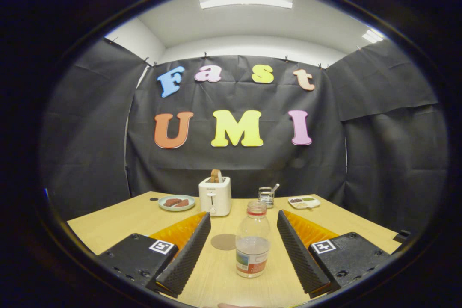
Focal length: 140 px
[request] Suppose the fingers open to 10 centimeters. Is the toaster too wide to slip between them?
[reply] Yep.
[request] depth check: moving the round coaster at pixel 223,241 to the bottle, does it go closer to the camera or farther from it?
[reply] closer
[request] If the toaster is the reference, is the bottle farther from the camera or closer?
[reply] closer
